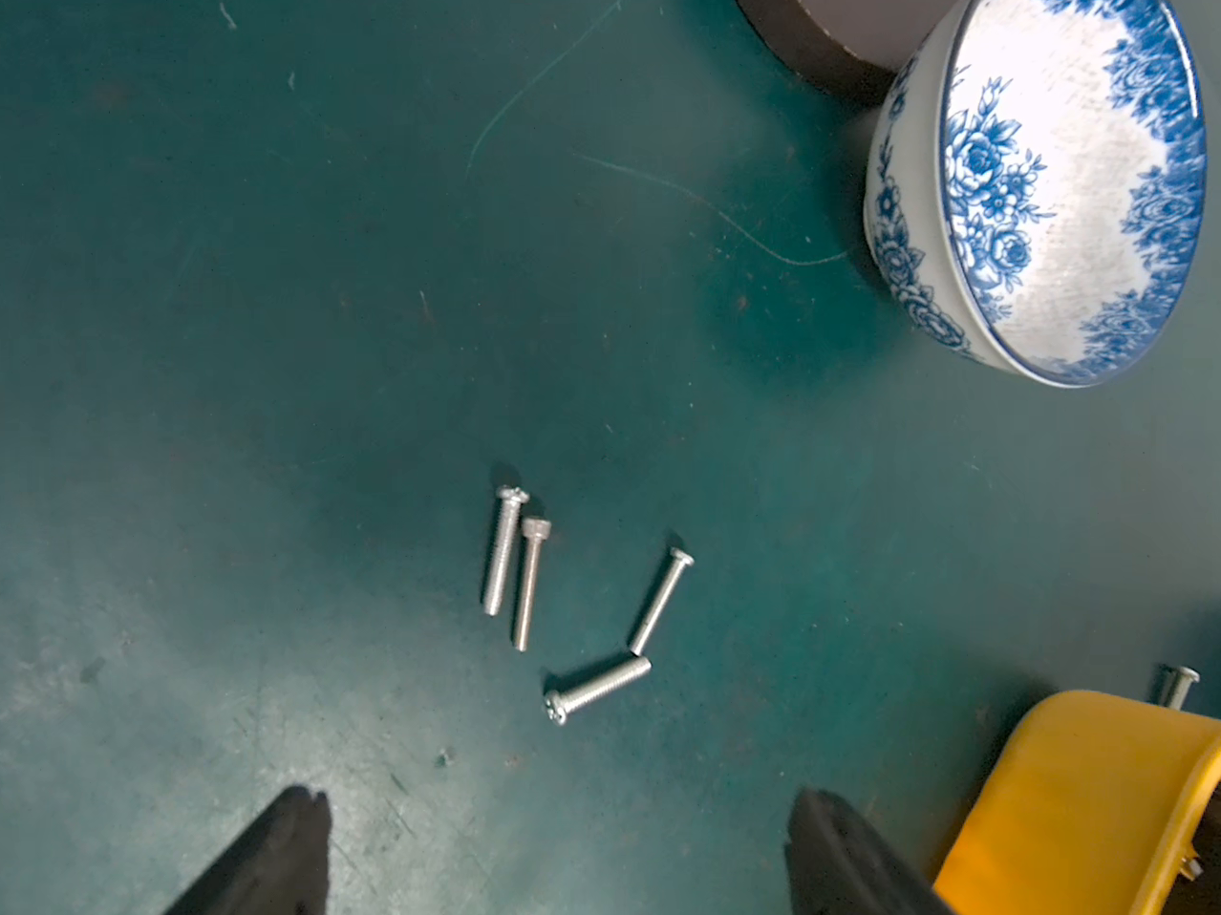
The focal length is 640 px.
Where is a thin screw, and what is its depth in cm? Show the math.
Pixel: (561, 701)
Edge pixels: (547, 712), (648, 670)
Span in pixels = sqrt((648 - 547)**2 + (712 - 670)**2) = 109 px
Physical span ~ 3.3 cm
Distance = focal length * physical span / span in pixels = 640 * 3.3 / 109 = 19.4 cm
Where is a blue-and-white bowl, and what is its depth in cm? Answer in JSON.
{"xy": [1038, 152], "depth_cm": 22.2}
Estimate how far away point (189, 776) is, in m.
0.15
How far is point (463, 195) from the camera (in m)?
0.17
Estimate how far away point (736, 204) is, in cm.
20.4
